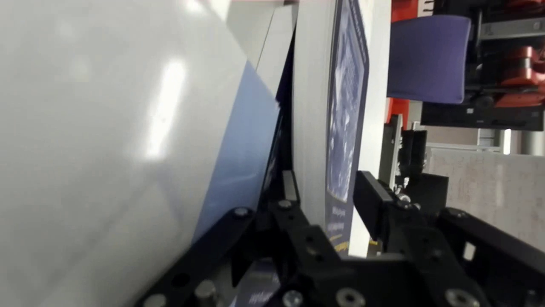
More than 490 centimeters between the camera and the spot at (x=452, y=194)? No
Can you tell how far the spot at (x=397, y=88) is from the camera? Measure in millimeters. Somewhere near 1559 millimeters.
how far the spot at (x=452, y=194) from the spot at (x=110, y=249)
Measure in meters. About 3.250 meters, straight-line.
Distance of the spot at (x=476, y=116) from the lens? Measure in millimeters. I'd say 2862 millimeters.
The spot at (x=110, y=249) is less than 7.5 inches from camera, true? Yes
